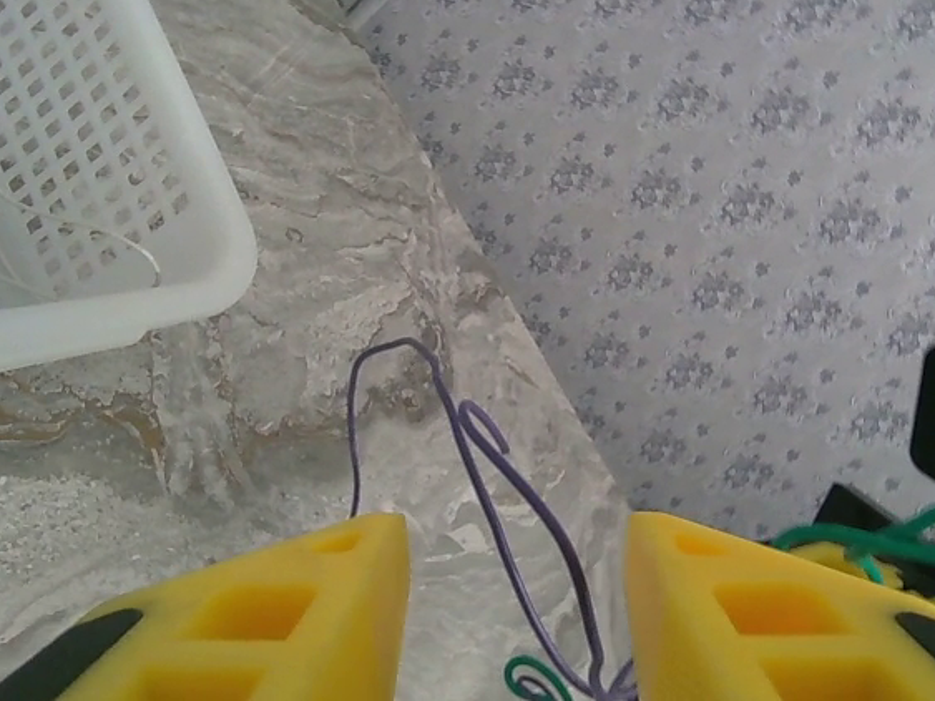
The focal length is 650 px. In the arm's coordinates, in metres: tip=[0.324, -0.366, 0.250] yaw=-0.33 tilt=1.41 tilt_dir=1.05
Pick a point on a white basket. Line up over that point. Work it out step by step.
White basket: pixel (87, 128)
Where the gripper would land: below the image
Gap right in the image ≈ -0.096 m
Gap up in the image ≈ 0.206 m
Image right, in the arm's axes = (cos(yaw), sin(yaw)) = (cos(-0.33), sin(-0.33)) = (0.946, -0.324)
Image up, in the arm's axes = (-sin(yaw), cos(yaw)) = (0.324, 0.946)
Move = gap right × image right + gap up × image up = -0.096 × (0.946, -0.324) + 0.206 × (0.324, 0.946) = (-0.024, 0.226) m
New position = tip + move = (0.324, -0.366) + (-0.024, 0.226) = (0.300, -0.140) m
Length of the move = √((-0.024)² + 0.226²) = 0.227 m
Lined up before the move (within 0.02 m)? 0.227 ≥ 0.02, so no
